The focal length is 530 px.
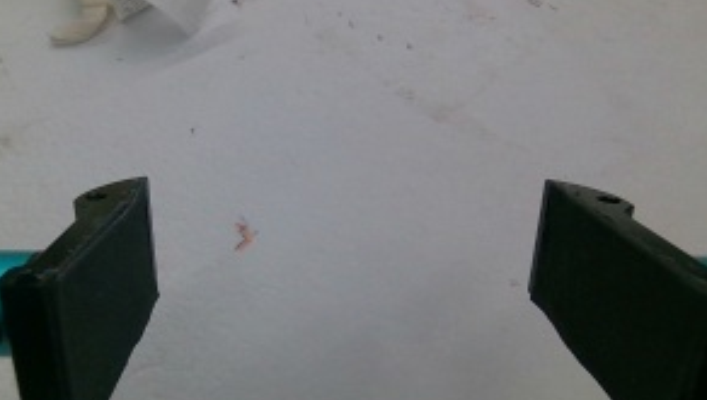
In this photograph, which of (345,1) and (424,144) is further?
(345,1)

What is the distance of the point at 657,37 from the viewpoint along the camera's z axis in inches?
10.23

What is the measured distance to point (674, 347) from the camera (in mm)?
74

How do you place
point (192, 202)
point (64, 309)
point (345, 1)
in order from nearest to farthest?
point (64, 309) < point (192, 202) < point (345, 1)

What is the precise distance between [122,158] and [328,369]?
0.354ft

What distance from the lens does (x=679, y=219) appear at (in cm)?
19.0

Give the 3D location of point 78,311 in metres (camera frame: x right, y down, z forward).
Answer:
(-0.037, 0.015, 0.068)

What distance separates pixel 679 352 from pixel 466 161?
0.130m

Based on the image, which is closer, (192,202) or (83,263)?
(83,263)

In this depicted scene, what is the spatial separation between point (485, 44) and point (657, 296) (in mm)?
190

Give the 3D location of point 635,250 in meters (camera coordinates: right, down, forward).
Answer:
(0.040, 0.007, 0.081)

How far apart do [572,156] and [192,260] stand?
0.143 meters

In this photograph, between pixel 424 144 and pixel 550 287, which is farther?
pixel 424 144

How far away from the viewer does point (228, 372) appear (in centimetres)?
14.2

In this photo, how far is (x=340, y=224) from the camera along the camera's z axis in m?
0.176

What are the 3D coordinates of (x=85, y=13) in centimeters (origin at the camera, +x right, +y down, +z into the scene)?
(-13.2, -9.2, 24.1)

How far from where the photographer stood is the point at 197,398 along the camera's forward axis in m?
0.136

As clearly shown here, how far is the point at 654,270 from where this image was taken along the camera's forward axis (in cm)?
7.7

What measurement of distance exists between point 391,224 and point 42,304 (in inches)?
4.99

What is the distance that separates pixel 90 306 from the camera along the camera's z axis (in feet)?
0.233

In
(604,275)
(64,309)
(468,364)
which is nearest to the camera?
(64,309)

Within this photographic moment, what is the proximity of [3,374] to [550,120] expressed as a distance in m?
0.206

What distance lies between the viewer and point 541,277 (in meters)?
0.104
